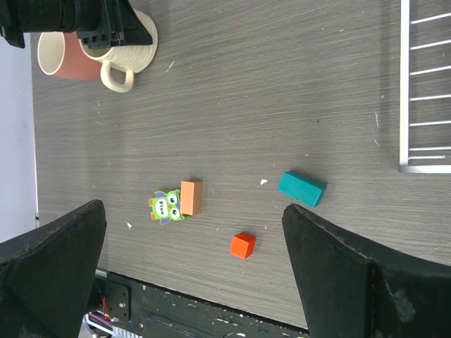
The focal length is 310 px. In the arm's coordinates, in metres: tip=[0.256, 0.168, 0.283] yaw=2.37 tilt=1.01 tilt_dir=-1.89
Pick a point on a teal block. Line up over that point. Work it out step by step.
Teal block: at (301, 189)
Where the gripper would land: (317, 186)
Gap right in the image ≈ -0.018 m
Gap up in the image ≈ -0.004 m
Image right, in the arm's axes = (cos(yaw), sin(yaw)) = (cos(2.37), sin(2.37)) = (-0.717, 0.697)
Image up, in the arm's axes = (-sin(yaw), cos(yaw)) = (-0.697, -0.717)
Move = gap right * image right + gap up * image up = -0.018 * (-0.717, 0.697) + (-0.004) * (-0.697, -0.717) = (0.016, -0.010) m
Target = tip + move = (0.256, 0.168) + (0.016, -0.010) = (0.272, 0.158) m
Length of the move = sqrt(0.016^2 + (-0.010)^2) = 0.019 m
Already lined up (within 0.02 m)? 0.019 < 0.02, so yes
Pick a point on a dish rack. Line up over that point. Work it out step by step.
Dish rack: at (447, 92)
Where the gripper would land: (317, 186)
Gap right in the image ≈ 0.120 m
Gap up in the image ≈ 0.097 m
Image right, in the arm's axes = (cos(yaw), sin(yaw)) = (cos(2.37), sin(2.37)) = (-0.717, 0.697)
Image up, in the arm's axes = (-sin(yaw), cos(yaw)) = (-0.697, -0.717)
Move = gap right * image right + gap up * image up = 0.120 * (-0.717, 0.697) + 0.097 * (-0.697, -0.717) = (-0.154, 0.014) m
Target = tip + move = (0.256, 0.168) + (-0.154, 0.014) = (0.102, 0.182) m
Length of the move = sqrt((-0.154)^2 + 0.014^2) = 0.155 m
Already lined up (within 0.02 m)? 0.155 >= 0.02, so no
